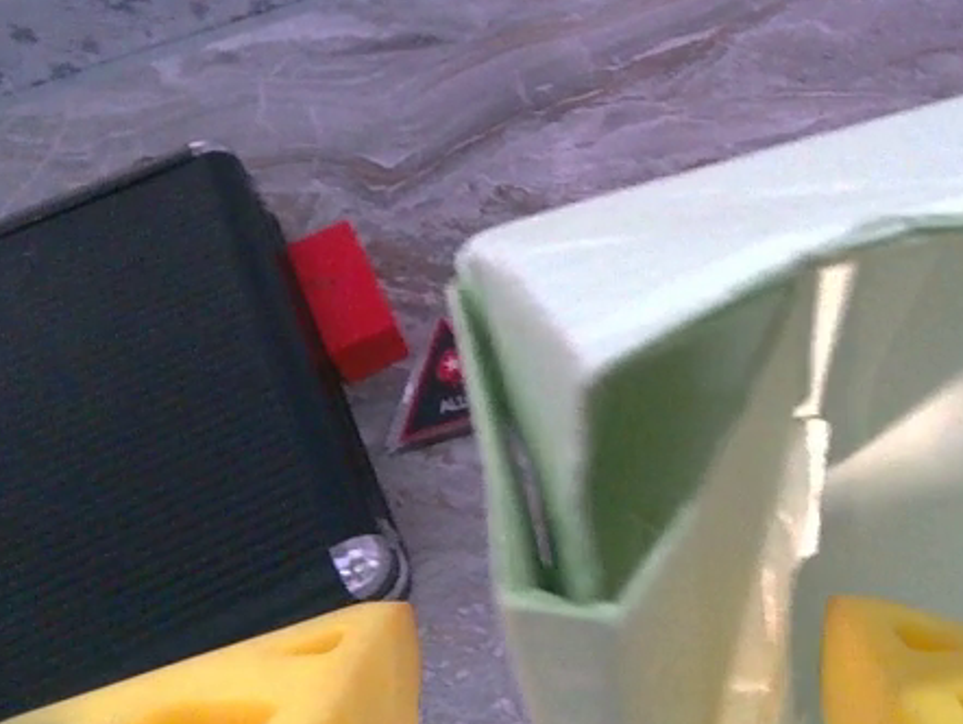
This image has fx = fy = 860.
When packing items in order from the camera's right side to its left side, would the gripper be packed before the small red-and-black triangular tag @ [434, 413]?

yes

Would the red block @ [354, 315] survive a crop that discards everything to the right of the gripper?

yes

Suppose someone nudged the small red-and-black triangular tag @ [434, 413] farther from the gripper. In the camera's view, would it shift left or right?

left

